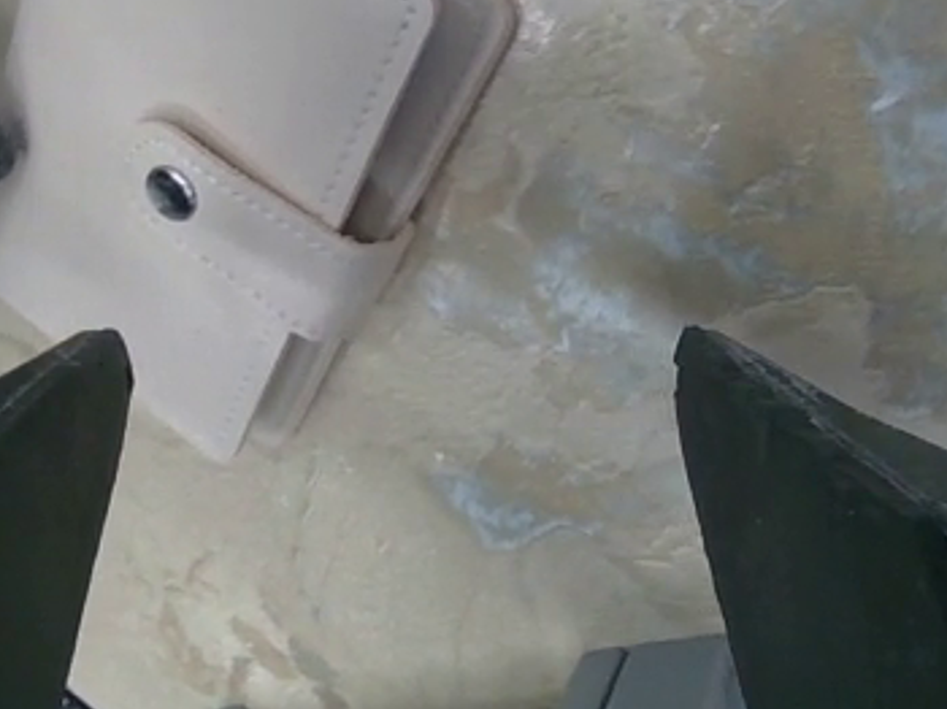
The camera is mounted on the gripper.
(1) How far ahead of your fingertips is the card holder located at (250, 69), counting only the way the gripper faces?
Solution: About 4 centimeters
(2) How far should you strafe to line up with the card holder?
Solution: Left: 2 centimeters
